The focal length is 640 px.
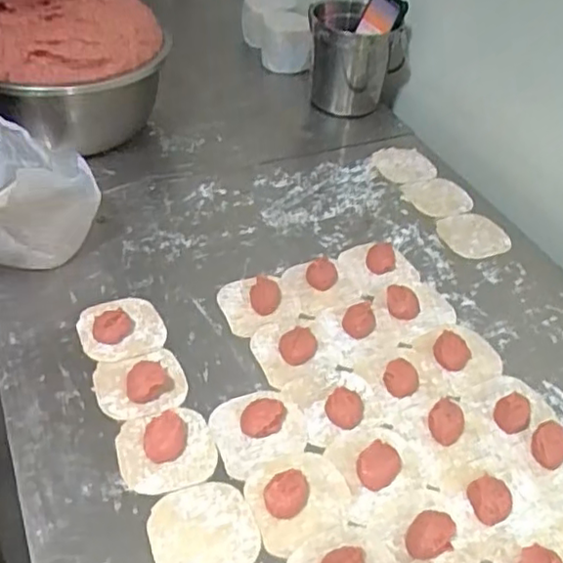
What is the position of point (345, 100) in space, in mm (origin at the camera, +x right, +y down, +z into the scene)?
(94, -266, 942)

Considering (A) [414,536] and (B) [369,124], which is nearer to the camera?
(A) [414,536]

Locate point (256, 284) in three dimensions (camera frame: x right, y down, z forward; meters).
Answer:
(-0.026, 0.004, 0.682)

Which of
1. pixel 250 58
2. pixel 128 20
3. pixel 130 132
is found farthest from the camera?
pixel 250 58

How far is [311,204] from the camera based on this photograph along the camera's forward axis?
791mm

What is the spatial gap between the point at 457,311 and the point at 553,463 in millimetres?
185

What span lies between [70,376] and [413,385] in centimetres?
31.4

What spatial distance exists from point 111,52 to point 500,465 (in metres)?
0.605

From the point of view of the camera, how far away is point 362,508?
0.509m

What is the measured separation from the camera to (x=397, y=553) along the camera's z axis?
1.596ft

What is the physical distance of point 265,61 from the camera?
1006 millimetres

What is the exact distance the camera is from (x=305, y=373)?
60.3cm

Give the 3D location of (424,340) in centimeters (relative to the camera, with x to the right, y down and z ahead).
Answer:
(14.3, 5.9, 63.9)

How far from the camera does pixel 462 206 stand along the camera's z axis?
31.53 inches

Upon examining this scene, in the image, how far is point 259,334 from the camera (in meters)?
0.633

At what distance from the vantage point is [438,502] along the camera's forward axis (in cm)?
51.8

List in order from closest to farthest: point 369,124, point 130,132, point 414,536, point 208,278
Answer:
point 414,536, point 208,278, point 130,132, point 369,124

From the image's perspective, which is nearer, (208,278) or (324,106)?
(208,278)

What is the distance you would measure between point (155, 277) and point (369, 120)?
0.431 m

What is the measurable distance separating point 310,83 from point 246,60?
0.134 m

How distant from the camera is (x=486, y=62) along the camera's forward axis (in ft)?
2.977

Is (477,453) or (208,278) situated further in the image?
(208,278)

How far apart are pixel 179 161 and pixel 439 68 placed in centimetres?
41.2
